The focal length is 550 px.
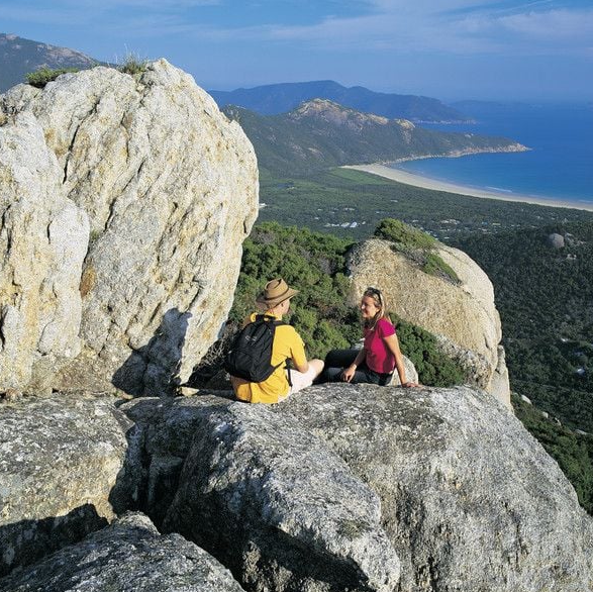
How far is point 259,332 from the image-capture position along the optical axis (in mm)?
9177

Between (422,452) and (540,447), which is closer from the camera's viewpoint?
(422,452)

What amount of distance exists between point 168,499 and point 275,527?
2309 millimetres

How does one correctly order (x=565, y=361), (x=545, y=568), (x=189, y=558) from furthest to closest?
(x=565, y=361)
(x=545, y=568)
(x=189, y=558)

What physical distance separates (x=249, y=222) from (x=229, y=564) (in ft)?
37.0

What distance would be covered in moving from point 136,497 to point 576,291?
77853 millimetres

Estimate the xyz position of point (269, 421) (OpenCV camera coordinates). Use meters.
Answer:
(-0.40, 1.86, 8.19)

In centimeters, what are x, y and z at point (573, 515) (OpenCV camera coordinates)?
(487, 386, 964)

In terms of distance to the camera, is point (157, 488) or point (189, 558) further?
point (157, 488)

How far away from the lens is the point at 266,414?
842 centimetres

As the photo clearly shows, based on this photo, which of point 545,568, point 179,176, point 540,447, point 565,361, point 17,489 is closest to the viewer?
point 17,489

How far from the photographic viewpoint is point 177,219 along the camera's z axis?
13344 millimetres

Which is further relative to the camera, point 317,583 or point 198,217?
point 198,217

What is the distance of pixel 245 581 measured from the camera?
672 cm

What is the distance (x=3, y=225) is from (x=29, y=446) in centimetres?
429

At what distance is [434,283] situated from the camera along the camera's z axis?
2748cm

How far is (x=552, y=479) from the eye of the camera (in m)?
10.1

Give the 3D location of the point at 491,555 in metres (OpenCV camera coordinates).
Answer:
(2.80, 3.71, 7.92)

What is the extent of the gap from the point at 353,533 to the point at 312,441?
197cm

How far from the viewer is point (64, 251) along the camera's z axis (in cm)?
1101

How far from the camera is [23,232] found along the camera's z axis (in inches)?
396

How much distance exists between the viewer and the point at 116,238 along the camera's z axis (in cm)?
1241

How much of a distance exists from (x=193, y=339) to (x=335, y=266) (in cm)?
1536
